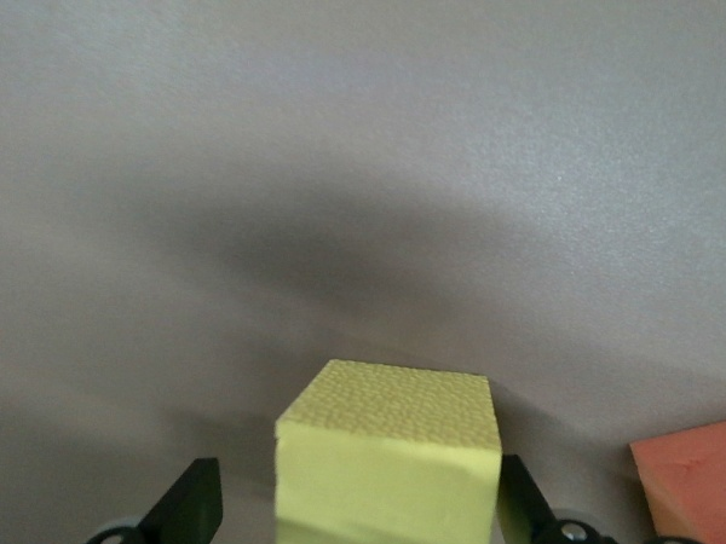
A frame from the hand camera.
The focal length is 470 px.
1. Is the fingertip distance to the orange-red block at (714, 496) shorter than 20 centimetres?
Yes.
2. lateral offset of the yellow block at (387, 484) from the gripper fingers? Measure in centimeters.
right by 1.0
